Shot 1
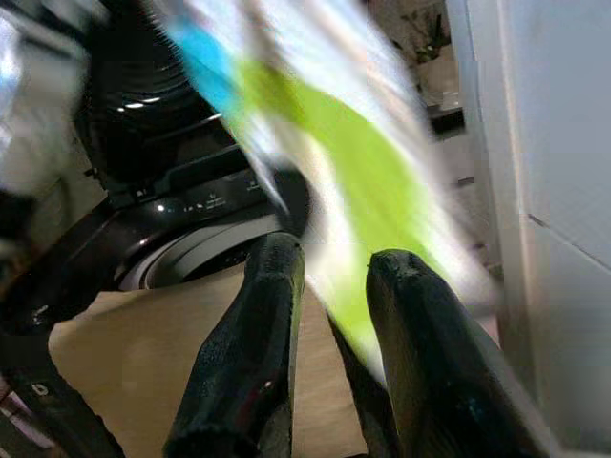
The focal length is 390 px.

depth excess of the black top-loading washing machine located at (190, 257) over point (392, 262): 77.6 centimetres
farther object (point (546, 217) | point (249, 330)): point (546, 217)
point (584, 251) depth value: 25.8 centimetres
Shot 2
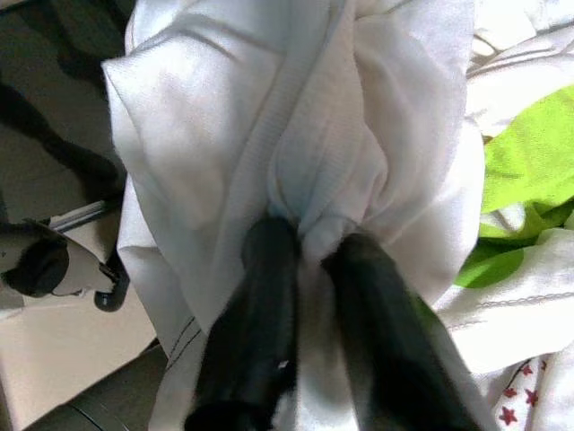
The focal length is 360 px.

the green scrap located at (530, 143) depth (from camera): 12.0 centimetres
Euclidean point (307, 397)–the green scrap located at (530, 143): 10.6 centimetres
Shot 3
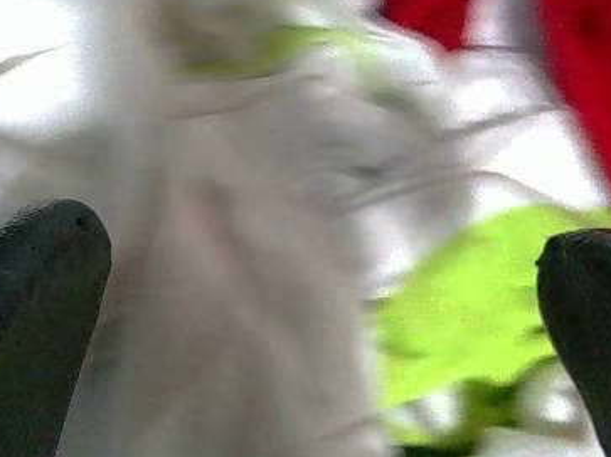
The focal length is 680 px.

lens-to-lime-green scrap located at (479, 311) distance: 16.5 centimetres
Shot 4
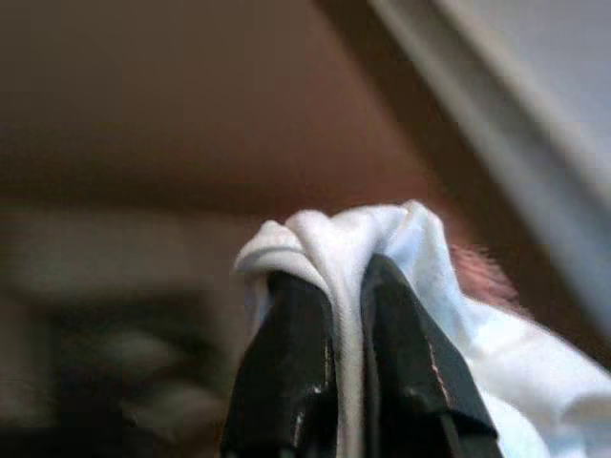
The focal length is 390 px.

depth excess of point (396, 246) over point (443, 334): 3.1 centimetres
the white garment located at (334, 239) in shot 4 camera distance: 8.5 centimetres
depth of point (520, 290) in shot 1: 36.6 centimetres
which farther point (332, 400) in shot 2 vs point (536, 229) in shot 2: point (536, 229) in shot 2
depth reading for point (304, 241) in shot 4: 8.4 centimetres
